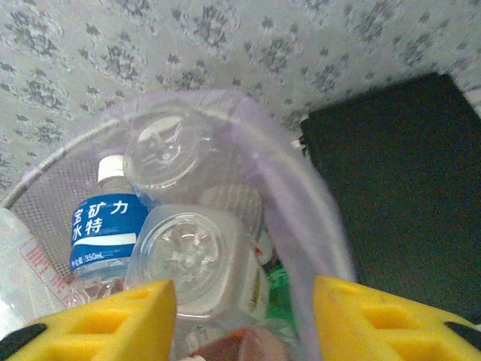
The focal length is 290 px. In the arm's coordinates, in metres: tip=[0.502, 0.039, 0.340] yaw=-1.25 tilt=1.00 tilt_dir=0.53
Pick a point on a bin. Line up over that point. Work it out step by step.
Bin: at (297, 189)
Going straight down, the gripper lands at: (323, 329)
Error right in the picture ≈ 0.016 m, ignoring height (the point only appears left of the landing spot because of the viewpoint)
Error up in the picture ≈ 0.049 m
Picture right, in the arm's axes = (cos(yaw), sin(yaw)) = (cos(-1.25), sin(-1.25)) = (0.315, -0.949)
Picture up, in the arm's axes = (-sin(yaw), cos(yaw)) = (0.949, 0.315)
Move = error right · picture right + error up · picture up = 0.016 · (0.315, -0.949) + 0.049 · (0.949, 0.315) = (0.052, 0.000) m
Goal = tip + move = (0.502, 0.039) + (0.052, 0.000) = (0.554, 0.039) m
Length of the move = √(0.052² + 0.000²) = 0.052 m
Already lined up (within 0.02 m)? 0.052 ≥ 0.02, so no
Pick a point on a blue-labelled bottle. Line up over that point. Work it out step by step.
Blue-labelled bottle: at (104, 226)
Going straight down, the gripper lands at: (323, 329)
Error right in the picture ≈ -0.111 m
Error up in the picture ≈ 0.056 m
Picture right, in the arm's axes = (cos(yaw), sin(yaw)) = (cos(-1.25), sin(-1.25)) = (0.315, -0.949)
Picture up, in the arm's axes = (-sin(yaw), cos(yaw)) = (0.949, 0.315)
Move = error right · picture right + error up · picture up = -0.111 · (0.315, -0.949) + 0.056 · (0.949, 0.315) = (0.018, 0.123) m
Goal = tip + move = (0.502, 0.039) + (0.018, 0.123) = (0.520, 0.162) m
Length of the move = √(0.018² + 0.123²) = 0.124 m
Already lined up (within 0.02 m)? 0.124 ≥ 0.02, so no
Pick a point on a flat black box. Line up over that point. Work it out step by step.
Flat black box: at (397, 195)
Going straight down, the gripper lands at: (323, 329)
Error right in the picture ≈ 0.106 m
Error up in the picture ≈ 0.135 m
Picture right, in the arm's axes = (cos(yaw), sin(yaw)) = (cos(-1.25), sin(-1.25)) = (0.315, -0.949)
Picture up, in the arm's axes = (-sin(yaw), cos(yaw)) = (0.949, 0.315)
Move = error right · picture right + error up · picture up = 0.106 · (0.315, -0.949) + 0.135 · (0.949, 0.315) = (0.162, -0.058) m
Goal = tip + move = (0.502, 0.039) + (0.162, -0.058) = (0.664, -0.019) m
Length of the move = √(0.162² + (-0.058)²) = 0.172 m
Already lined up (within 0.02 m)? 0.172 ≥ 0.02, so no
